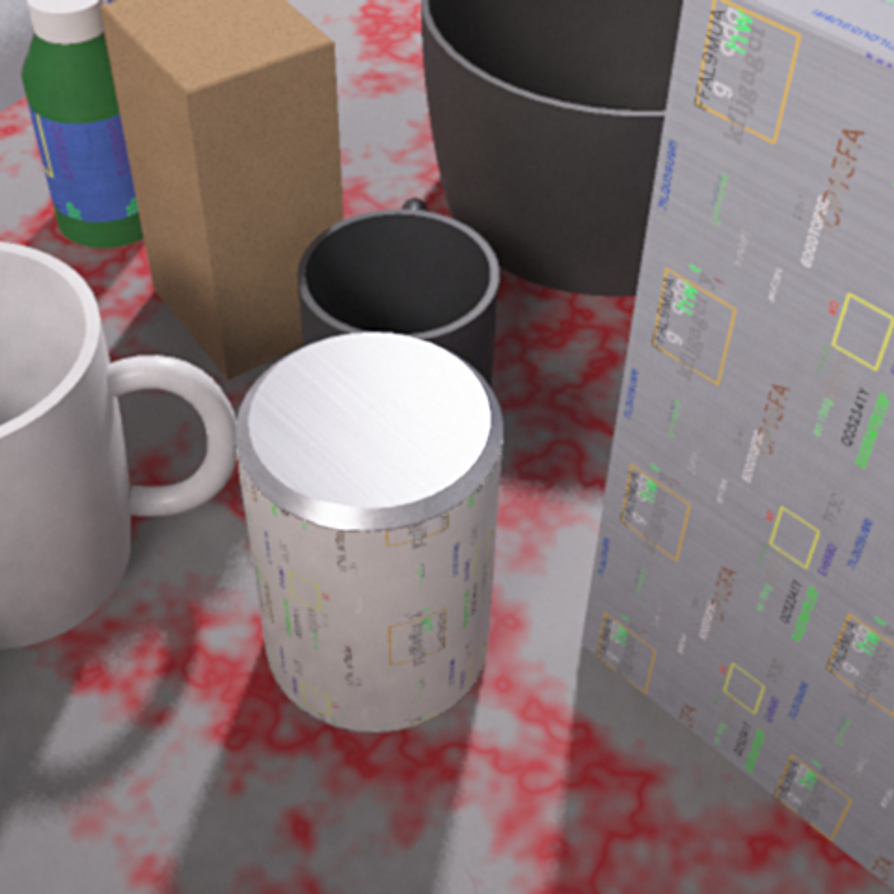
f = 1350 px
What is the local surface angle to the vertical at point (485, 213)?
approximately 10°

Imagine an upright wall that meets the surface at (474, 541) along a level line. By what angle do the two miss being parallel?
approximately 0°

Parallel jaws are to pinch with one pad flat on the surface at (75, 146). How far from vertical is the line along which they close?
approximately 90°

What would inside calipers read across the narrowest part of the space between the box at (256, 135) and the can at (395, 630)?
approximately 101 mm

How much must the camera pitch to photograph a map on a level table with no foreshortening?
approximately 42°

